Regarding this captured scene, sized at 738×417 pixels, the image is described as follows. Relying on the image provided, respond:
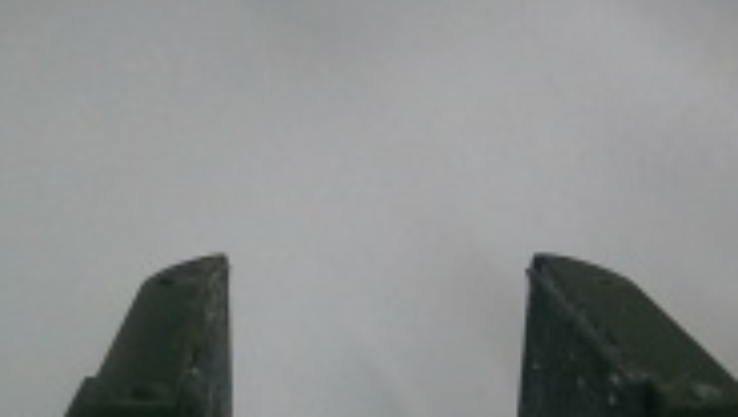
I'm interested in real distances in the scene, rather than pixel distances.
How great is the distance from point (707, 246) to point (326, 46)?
0.099 meters

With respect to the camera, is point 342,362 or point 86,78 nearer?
point 342,362

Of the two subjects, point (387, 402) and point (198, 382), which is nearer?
point (198, 382)

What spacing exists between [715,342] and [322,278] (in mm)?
76

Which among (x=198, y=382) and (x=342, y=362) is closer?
(x=198, y=382)

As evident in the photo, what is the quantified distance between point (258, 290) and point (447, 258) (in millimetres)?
40

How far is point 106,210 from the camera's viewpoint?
202 millimetres

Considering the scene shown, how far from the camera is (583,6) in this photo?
20.7 cm

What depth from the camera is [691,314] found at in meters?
0.163

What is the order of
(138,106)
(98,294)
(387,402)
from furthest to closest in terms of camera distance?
(138,106) → (98,294) → (387,402)

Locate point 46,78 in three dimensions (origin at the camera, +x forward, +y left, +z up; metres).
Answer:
(0.229, 0.086, 0.034)

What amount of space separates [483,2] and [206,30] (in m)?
0.070

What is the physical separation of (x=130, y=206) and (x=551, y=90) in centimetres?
9.9

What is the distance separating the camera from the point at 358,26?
21.7 cm

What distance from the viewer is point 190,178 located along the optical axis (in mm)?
203

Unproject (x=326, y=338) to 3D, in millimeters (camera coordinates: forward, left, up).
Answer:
(174, 9, -26)

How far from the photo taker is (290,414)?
167 millimetres

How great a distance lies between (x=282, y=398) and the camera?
16.9 centimetres

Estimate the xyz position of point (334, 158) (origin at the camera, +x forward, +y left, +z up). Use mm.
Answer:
(198, 8, 11)

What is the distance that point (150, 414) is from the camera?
0.071 m

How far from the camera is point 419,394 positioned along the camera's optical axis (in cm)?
16.4

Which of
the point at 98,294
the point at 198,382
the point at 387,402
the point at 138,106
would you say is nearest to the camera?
the point at 198,382

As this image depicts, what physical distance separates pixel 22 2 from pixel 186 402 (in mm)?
206
